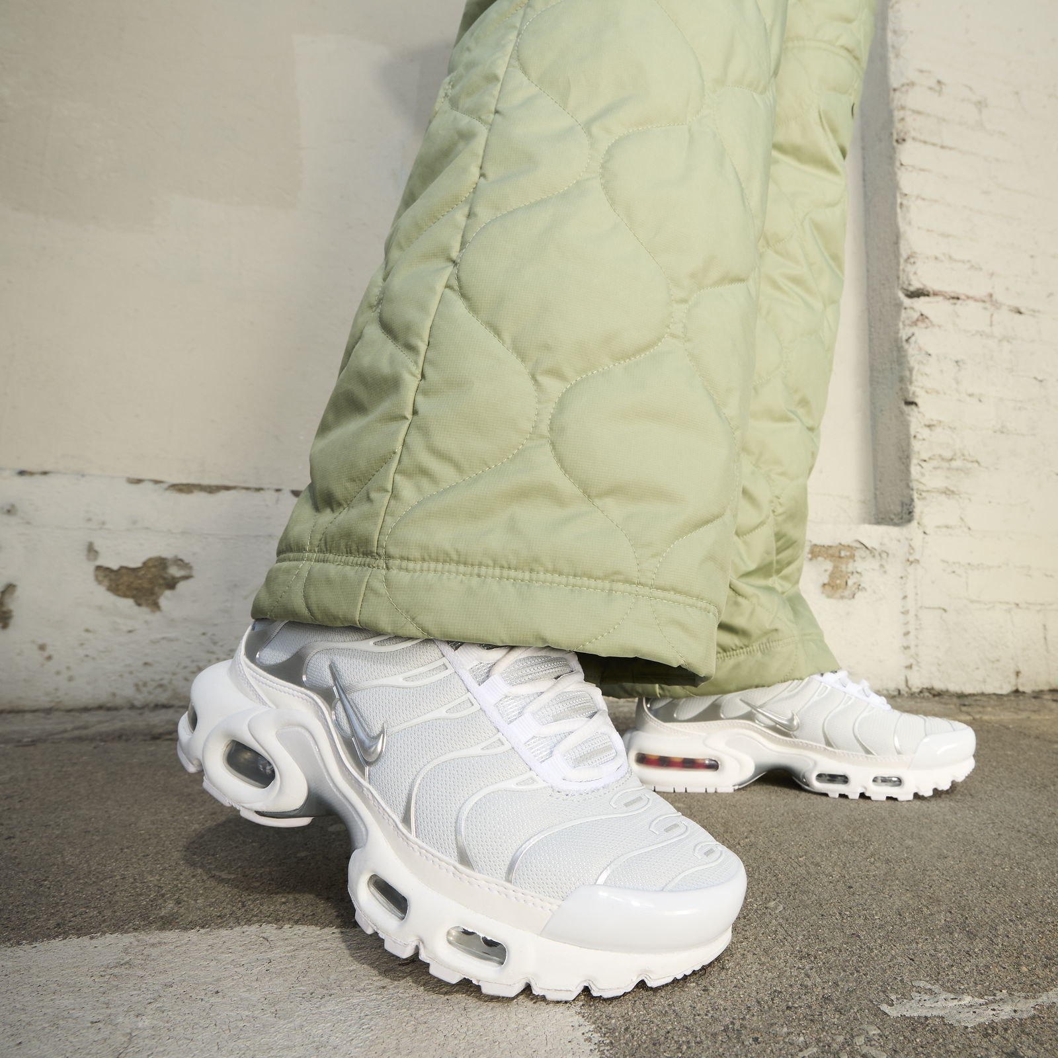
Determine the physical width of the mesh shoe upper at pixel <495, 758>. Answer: Approx. 4.4 inches.
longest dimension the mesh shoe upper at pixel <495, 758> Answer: Approx. 10.0 inches.
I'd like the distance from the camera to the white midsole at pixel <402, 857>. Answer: Approx. 17.8 inches.
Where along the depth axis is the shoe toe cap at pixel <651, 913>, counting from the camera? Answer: Approx. 16.5 inches.
